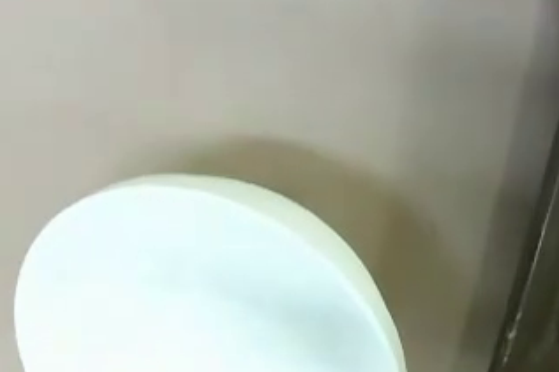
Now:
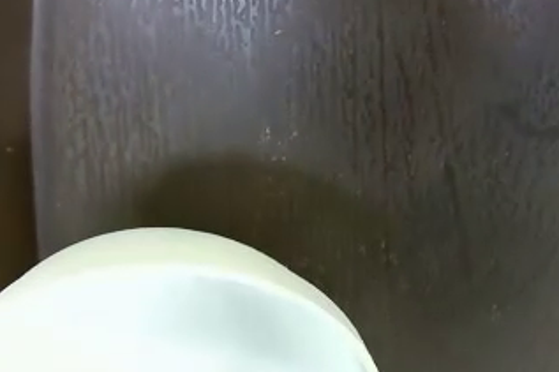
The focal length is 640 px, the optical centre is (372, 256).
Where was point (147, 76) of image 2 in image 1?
out of view
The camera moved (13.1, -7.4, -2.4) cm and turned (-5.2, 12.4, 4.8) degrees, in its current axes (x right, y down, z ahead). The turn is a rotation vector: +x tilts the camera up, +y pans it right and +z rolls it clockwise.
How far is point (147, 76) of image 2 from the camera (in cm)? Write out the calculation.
Match in image 1: out of view, so can't triangulate
Depth by eye ≈ 15.4 cm
